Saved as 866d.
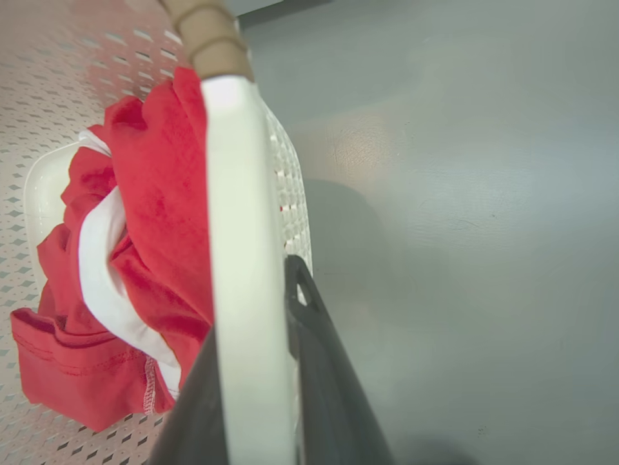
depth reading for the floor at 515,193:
0.17 meters
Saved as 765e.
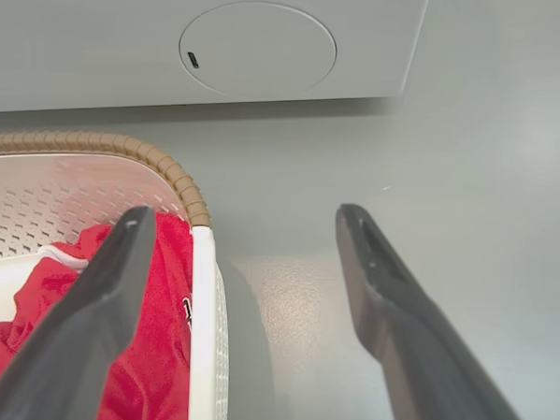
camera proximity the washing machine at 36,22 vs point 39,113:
the washing machine at 36,22
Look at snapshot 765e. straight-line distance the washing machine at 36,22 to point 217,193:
0.18 meters
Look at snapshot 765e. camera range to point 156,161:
0.24 meters
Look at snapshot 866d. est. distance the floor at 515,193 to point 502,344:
0.08 meters
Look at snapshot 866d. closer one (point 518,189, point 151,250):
point 151,250
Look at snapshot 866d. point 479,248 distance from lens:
0.18 meters
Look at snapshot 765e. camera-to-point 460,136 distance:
0.39 meters
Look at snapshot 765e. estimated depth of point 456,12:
0.44 meters
